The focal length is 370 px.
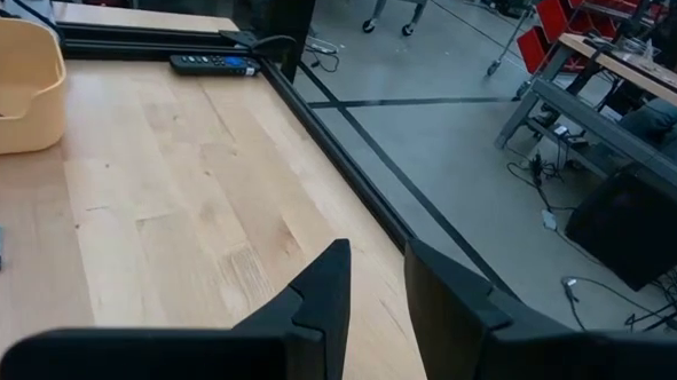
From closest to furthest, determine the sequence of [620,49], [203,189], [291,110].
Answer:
[203,189]
[291,110]
[620,49]

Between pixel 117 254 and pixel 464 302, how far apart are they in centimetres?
34.2

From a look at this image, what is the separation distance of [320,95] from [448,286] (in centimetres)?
246.1

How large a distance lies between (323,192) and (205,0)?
7.230 ft

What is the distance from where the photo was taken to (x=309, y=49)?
115.00 inches

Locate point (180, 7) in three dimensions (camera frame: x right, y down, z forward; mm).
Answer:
(-897, -1039, 2091)

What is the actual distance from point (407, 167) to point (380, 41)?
1.958 meters

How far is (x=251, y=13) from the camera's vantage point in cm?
226.2

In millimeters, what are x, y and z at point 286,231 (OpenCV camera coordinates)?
(-56, 45, 404)

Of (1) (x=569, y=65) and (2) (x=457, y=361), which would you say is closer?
(2) (x=457, y=361)

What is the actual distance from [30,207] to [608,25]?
4.312 metres

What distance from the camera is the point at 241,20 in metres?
2.353

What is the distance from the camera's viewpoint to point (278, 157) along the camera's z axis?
0.492 metres

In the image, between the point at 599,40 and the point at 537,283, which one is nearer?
the point at 537,283

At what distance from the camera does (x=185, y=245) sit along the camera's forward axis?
1.161ft

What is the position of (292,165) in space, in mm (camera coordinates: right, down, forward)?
(-60, -33, 488)

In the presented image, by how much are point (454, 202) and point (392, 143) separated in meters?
0.526

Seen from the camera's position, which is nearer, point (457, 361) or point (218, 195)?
point (457, 361)

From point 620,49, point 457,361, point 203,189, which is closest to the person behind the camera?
point 457,361

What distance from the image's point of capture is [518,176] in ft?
8.103

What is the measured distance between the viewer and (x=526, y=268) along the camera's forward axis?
181.3cm

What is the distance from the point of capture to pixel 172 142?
45.0cm

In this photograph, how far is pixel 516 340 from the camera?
52 millimetres
